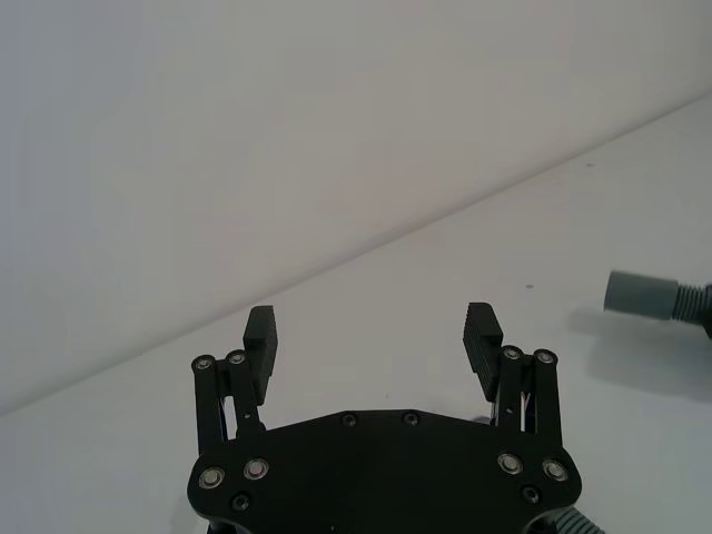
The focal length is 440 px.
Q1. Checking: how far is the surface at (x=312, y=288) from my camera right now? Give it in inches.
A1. 18.2

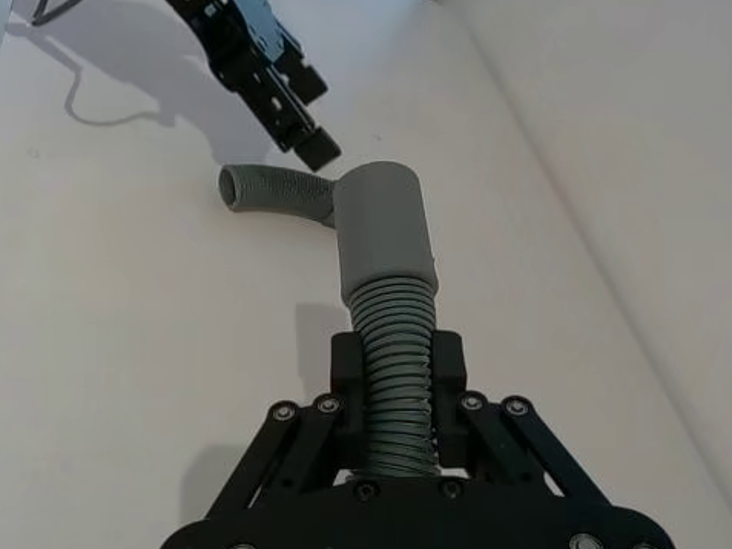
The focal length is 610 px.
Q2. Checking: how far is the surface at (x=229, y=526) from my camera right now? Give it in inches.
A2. 4.5

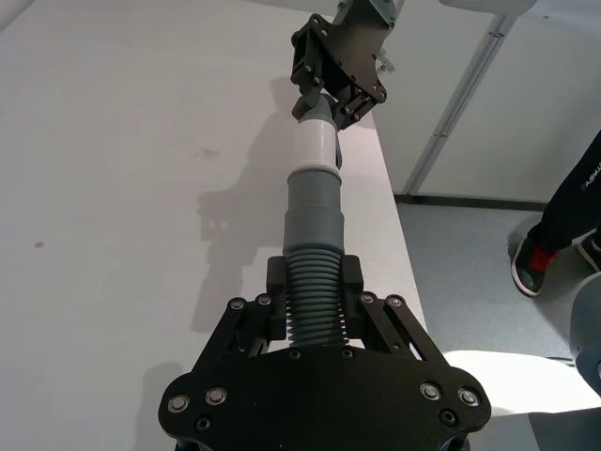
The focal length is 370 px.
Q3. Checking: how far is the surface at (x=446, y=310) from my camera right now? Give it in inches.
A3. 43.1

